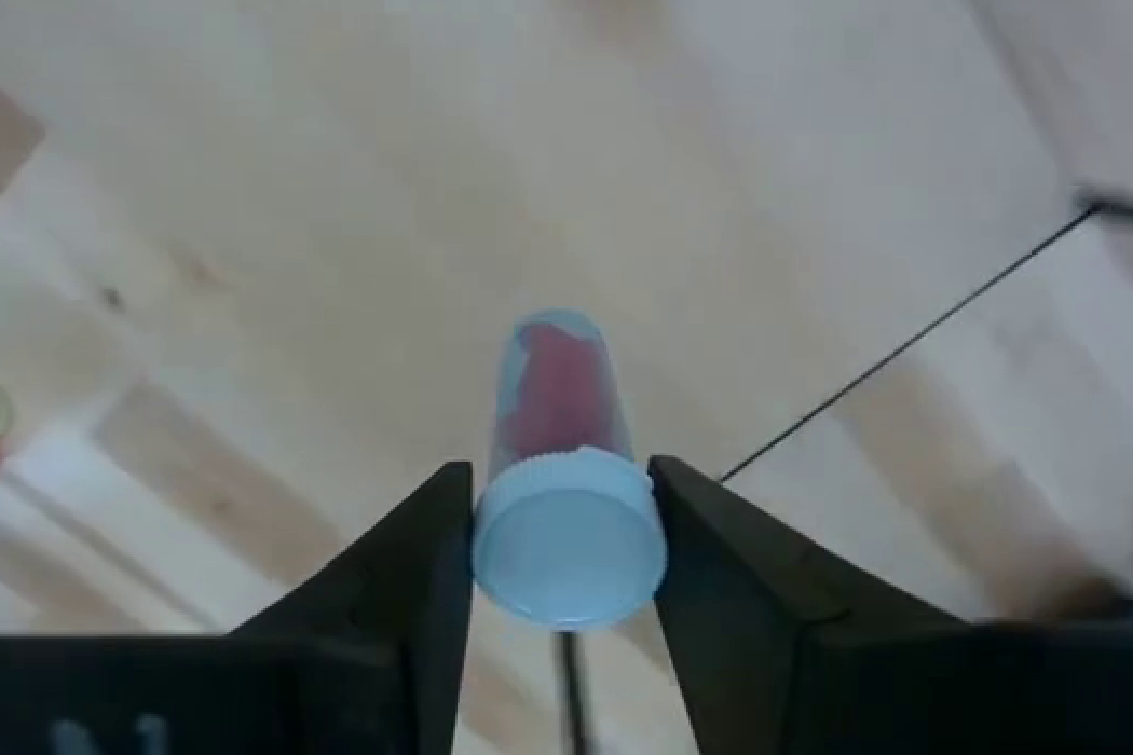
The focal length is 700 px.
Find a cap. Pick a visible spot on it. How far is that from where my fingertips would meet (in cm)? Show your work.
Where the fingertips would meet: pixel (551, 489), depth ≈ 10.9 cm
Cap: pixel (568, 559), depth ≈ 9.2 cm
Ahead = object depth - fingertip depth = 9.2 - 10.9 = -1.7 cm
Right of the fingertips ≈ 0.1 cm
Down from the fingertips ≈ 0.7 cm
Distance = √(ahead² + right² + down²) = √((-1.7)² + 0.1² + 0.7²) = 1.8 cm
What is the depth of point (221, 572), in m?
0.299
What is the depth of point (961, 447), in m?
0.280
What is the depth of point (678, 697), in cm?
33.0
